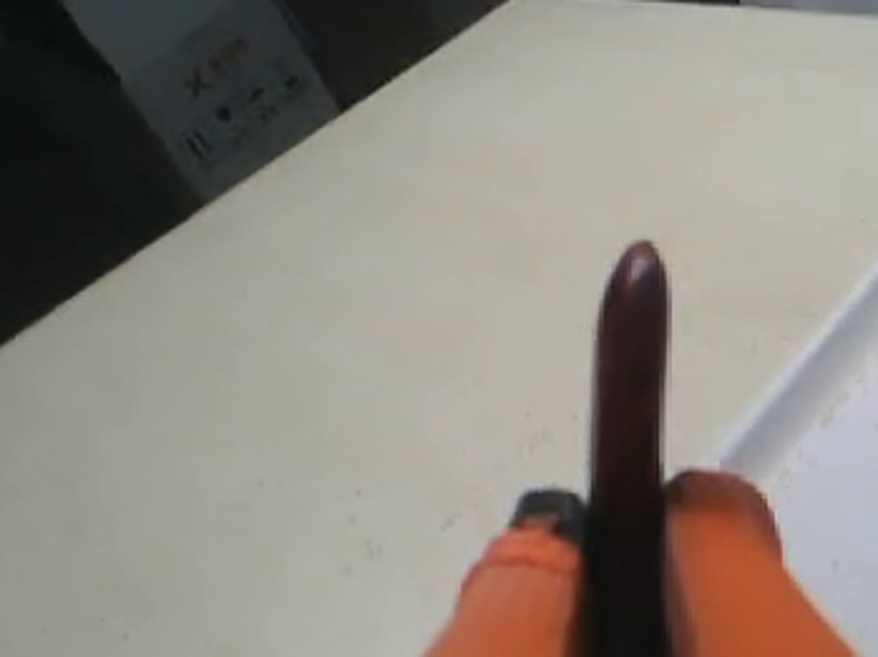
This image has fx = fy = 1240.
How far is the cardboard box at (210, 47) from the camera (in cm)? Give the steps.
Physical size ≈ 20.7 cm
Edges: (134, 100), (276, 3)
Size in pixels = √((276 − 134)² + (100 − 3)²) = 172 px
Depth = focal length × physical size ÷ size in pixels = 1240 × 20.7 ÷ 172 = 149.2 cm
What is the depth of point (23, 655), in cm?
44.9
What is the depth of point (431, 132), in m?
0.708
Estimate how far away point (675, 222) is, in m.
0.537
